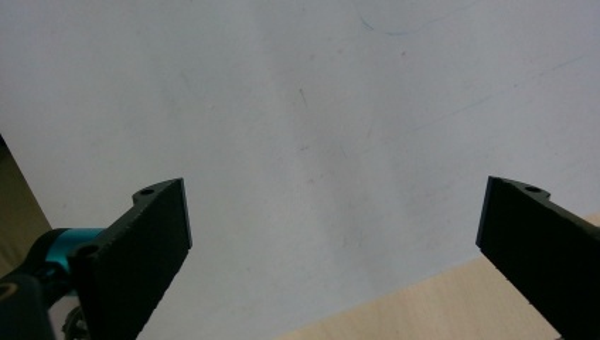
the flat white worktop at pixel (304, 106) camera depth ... 24.1cm
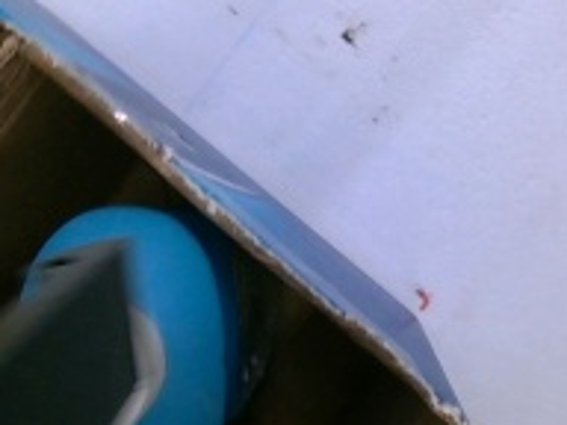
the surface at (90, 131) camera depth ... 24.6cm
